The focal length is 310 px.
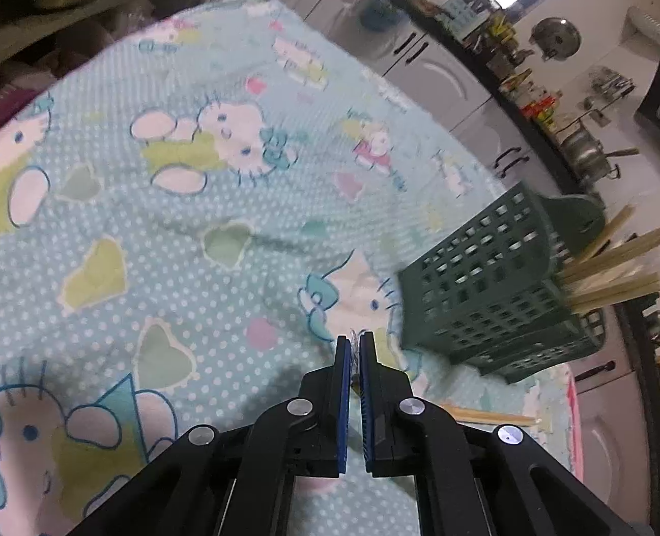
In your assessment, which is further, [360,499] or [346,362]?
[360,499]

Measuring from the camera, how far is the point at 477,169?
1.892 ft

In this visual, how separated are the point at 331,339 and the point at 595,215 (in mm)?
227

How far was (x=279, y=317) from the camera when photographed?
163mm

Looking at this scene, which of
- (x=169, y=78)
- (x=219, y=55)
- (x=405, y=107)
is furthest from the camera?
(x=405, y=107)

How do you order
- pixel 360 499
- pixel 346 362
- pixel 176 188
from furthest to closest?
1. pixel 176 188
2. pixel 360 499
3. pixel 346 362

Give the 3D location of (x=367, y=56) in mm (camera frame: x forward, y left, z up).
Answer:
(1065, -138, 867)

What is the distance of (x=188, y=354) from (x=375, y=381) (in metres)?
0.085

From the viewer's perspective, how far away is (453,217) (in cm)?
36.9

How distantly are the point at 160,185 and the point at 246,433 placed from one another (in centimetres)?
14.2

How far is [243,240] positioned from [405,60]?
4.160 feet

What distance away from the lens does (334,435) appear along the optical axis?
7.0cm

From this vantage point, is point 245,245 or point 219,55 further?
point 219,55

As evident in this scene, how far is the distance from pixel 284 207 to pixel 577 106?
78.76 inches

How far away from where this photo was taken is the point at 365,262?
0.224m

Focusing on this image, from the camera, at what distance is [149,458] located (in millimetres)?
92

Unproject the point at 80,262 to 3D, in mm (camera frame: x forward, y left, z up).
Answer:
(110, 115, 3)

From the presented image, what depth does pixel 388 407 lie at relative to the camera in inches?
3.12

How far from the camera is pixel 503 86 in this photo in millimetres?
1367

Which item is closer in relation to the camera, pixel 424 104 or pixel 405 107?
pixel 405 107

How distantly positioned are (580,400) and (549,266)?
60.5 cm

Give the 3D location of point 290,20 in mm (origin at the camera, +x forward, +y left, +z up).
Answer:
(396, 72, 407)

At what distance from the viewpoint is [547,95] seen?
1156mm
